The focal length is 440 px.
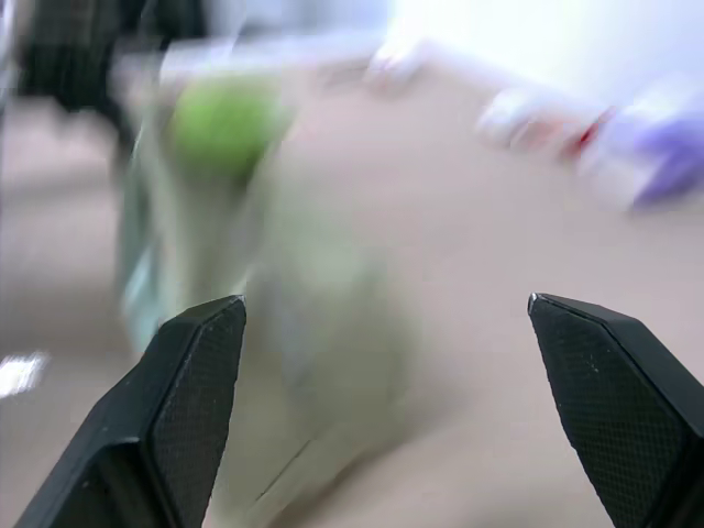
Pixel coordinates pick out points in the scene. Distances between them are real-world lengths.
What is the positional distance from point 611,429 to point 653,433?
0.40 inches

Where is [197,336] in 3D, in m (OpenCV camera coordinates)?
(-0.025, 0.012, 0.073)

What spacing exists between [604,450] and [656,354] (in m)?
0.02

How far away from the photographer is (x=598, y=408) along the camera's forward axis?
0.245 feet

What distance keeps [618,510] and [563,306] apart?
3.7 centimetres

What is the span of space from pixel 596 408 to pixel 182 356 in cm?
7.1

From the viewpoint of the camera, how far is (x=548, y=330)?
0.09 metres

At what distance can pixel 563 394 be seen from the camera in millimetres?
88

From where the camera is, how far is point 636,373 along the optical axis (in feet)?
0.21

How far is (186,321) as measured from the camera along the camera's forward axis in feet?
0.26

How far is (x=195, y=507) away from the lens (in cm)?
6.9

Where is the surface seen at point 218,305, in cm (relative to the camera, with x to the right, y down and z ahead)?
(-2.7, 0.8, 9.2)

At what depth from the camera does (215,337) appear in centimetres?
8.1

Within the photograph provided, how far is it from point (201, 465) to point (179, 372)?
0.060ft

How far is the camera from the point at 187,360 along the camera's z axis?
0.07m

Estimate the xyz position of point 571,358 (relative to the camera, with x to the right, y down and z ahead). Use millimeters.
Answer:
(44, 18, 84)

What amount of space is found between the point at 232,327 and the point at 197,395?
1.00 inches

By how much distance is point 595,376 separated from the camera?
76 mm
